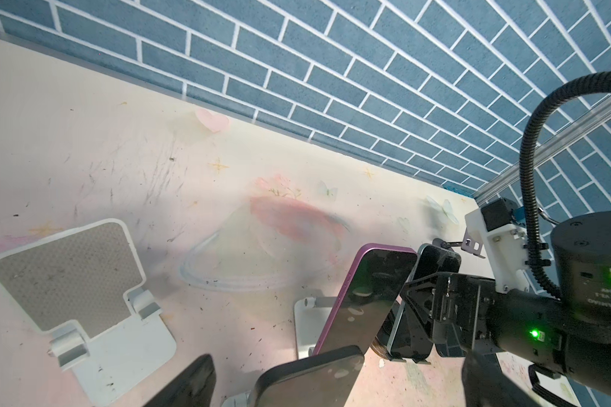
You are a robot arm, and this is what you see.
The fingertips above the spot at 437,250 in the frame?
no

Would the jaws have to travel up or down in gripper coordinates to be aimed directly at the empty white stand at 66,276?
down

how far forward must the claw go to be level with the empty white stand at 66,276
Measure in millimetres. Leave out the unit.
70

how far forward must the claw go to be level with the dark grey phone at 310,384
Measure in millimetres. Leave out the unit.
27

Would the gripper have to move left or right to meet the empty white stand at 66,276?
left

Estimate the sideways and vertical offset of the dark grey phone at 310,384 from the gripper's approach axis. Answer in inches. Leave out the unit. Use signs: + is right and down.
(-0.6, 2.5)

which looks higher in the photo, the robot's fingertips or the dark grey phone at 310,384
the robot's fingertips

